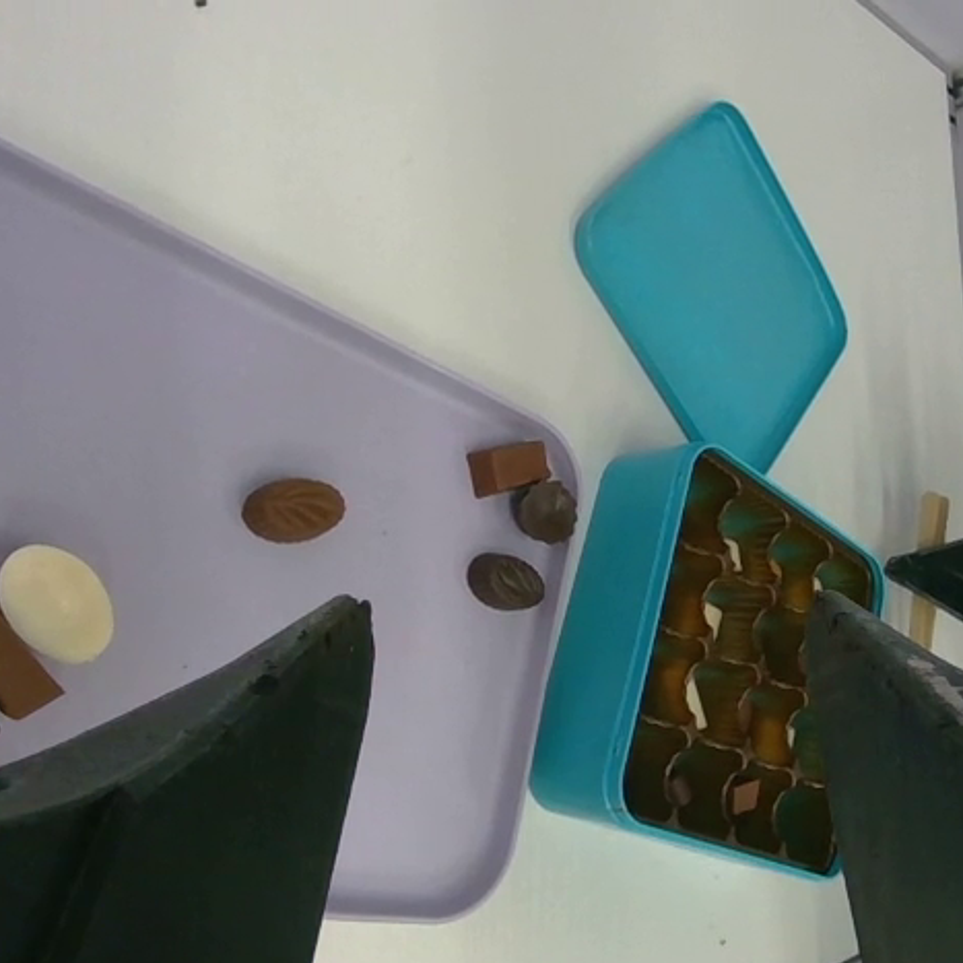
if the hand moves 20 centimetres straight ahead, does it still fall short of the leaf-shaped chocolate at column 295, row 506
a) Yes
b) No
b) No

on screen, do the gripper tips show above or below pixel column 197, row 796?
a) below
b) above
b) above

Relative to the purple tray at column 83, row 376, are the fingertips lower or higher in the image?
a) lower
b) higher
a) lower

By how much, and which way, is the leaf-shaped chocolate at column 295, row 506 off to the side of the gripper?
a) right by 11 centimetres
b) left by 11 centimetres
b) left by 11 centimetres

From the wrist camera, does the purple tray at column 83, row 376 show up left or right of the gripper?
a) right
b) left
b) left

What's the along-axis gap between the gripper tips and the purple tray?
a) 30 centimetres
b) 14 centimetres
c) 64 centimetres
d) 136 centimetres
b) 14 centimetres

